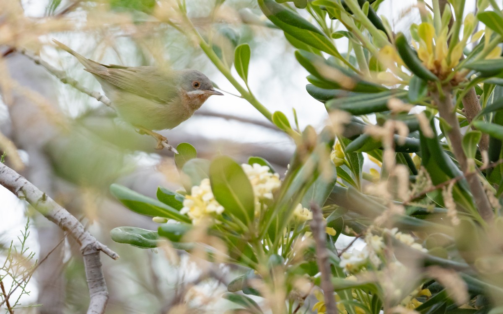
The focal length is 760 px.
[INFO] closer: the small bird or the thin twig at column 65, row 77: thin twig
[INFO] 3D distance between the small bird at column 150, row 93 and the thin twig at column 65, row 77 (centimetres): 13.8
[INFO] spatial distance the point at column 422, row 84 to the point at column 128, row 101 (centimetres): 33.6
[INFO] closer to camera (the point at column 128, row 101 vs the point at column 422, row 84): point at column 422, row 84
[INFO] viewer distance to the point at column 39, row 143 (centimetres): 56.0
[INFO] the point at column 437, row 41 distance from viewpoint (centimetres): 27.3
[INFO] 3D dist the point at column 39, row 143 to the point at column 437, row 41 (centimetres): 36.6
